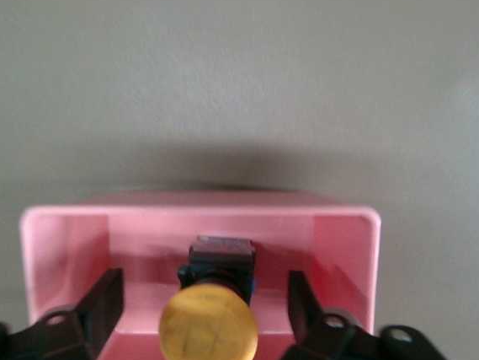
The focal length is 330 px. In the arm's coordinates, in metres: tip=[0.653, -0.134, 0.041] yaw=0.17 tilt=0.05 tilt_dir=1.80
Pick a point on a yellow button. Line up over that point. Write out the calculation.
Yellow button: pixel (208, 327)
Where the gripper would land: (207, 282)
Offset right in the picture ≈ 0.003 m
Offset up in the picture ≈ -0.001 m
Picture right, in the arm's axes = (cos(yaw), sin(yaw)) = (cos(0.17), sin(0.17)) = (0.986, 0.169)
Picture up, in the arm's axes = (-sin(yaw), cos(yaw)) = (-0.169, 0.986)
Move = offset right × picture right + offset up × picture up = 0.003 × (0.986, 0.169) + (-0.001) × (-0.169, 0.986) = (0.003, 0.000) m
New position = tip + move = (0.653, -0.134) + (0.003, 0.000) = (0.656, -0.134) m
Distance to move = √(0.003² + 0.000²) = 0.003 m
Already lined up (within 0.02 m)? 0.003 < 0.02, so yes
